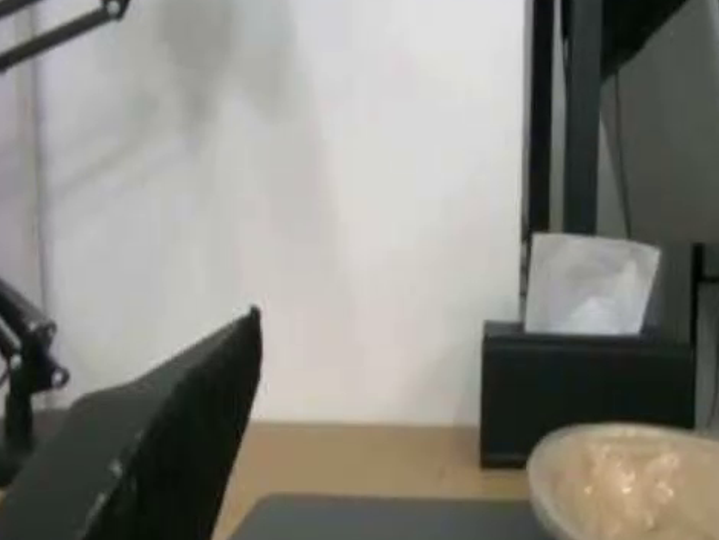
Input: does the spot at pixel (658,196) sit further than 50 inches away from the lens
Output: yes
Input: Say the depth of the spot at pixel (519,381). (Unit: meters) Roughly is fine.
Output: approximately 0.66 meters
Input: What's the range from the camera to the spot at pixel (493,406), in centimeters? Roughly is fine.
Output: approximately 66 centimeters
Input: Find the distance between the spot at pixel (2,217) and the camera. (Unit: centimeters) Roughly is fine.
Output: approximately 87 centimeters
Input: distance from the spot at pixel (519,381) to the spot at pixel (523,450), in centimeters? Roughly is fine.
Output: approximately 5 centimeters
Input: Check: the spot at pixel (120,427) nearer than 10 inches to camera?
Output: yes
